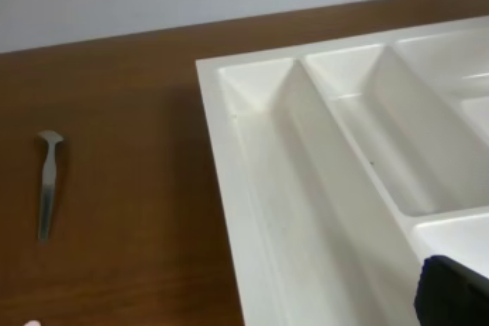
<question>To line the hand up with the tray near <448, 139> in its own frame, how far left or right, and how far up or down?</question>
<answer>right: 180 mm, down: 87 mm</answer>
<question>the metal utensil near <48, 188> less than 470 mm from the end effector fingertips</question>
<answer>yes</answer>
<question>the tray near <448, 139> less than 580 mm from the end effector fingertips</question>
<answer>yes</answer>
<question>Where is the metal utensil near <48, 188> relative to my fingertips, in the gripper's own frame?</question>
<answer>left: 126 mm, down: 138 mm, forward: 235 mm</answer>
